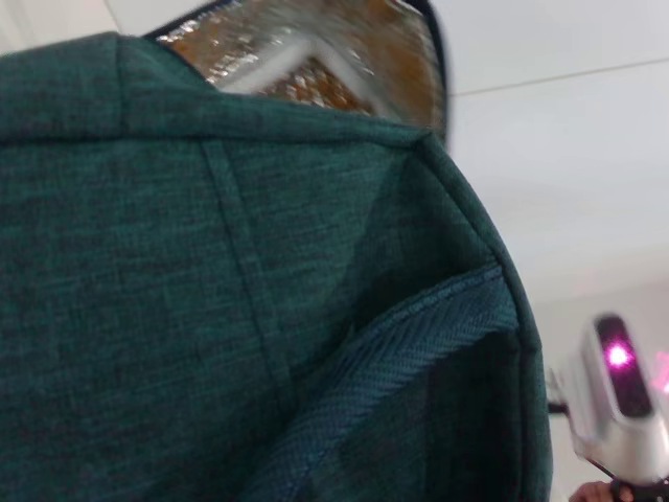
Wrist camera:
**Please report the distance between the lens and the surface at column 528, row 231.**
114.3 cm.

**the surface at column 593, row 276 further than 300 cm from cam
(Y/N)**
N.

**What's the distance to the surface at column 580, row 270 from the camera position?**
148.8 cm.

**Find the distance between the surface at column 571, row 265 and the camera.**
142.9 cm.

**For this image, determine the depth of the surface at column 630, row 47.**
64.4 cm.

